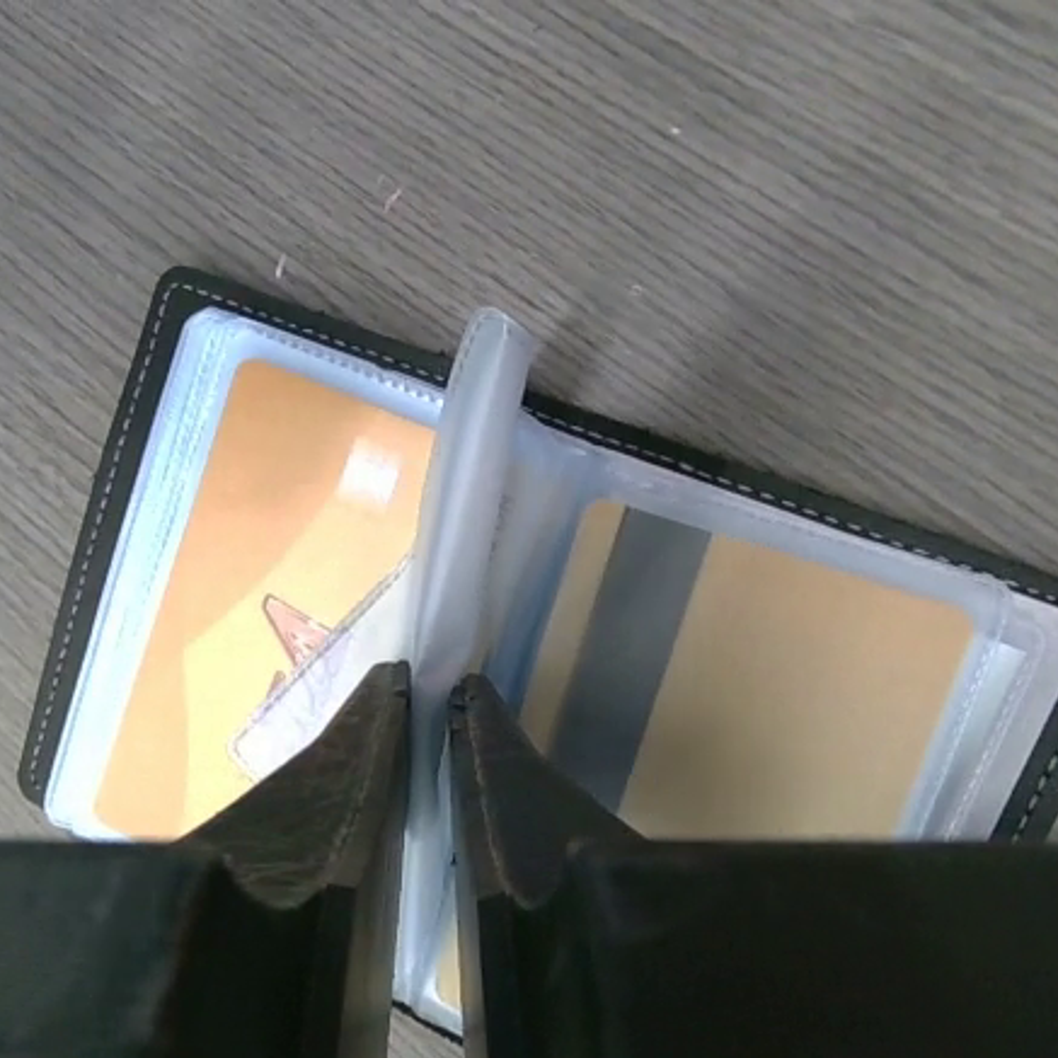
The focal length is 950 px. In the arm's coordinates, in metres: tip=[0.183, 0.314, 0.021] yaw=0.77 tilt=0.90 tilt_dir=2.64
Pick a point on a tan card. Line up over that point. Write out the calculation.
Tan card: at (303, 519)
Going straight down, the gripper lands at: (426, 694)
Offset right in the image ~ -0.020 m
Offset up in the image ~ 0.028 m
Image right, in the arm's axes = (cos(yaw), sin(yaw)) = (cos(0.77), sin(0.77)) = (0.718, 0.696)
Image up, in the arm's axes = (-sin(yaw), cos(yaw)) = (-0.696, 0.718)
Move = offset right * image right + offset up * image up = -0.020 * (0.718, 0.696) + 0.028 * (-0.696, 0.718) = (-0.034, 0.006) m
New position = tip + move = (0.183, 0.314) + (-0.034, 0.006) = (0.149, 0.320) m
Distance to move = sqrt((-0.034)**2 + 0.006**2) = 0.035 m
Already lined up (within 0.02 m)? 0.035 >= 0.02, so no
